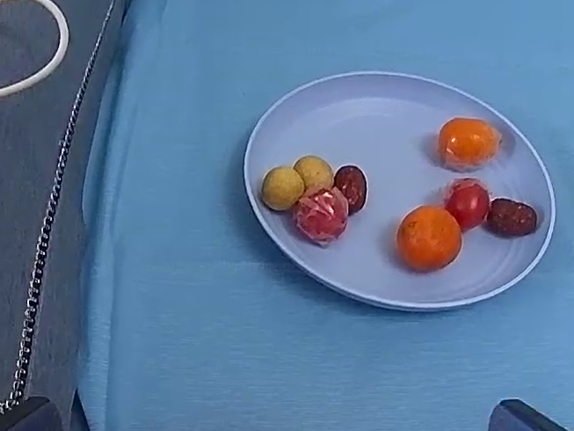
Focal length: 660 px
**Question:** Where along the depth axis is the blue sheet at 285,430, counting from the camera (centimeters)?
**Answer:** 32 centimeters

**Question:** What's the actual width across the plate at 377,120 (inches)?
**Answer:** 8 inches

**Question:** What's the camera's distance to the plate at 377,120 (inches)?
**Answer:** 18 inches

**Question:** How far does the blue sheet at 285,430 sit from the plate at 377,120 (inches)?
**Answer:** 9 inches

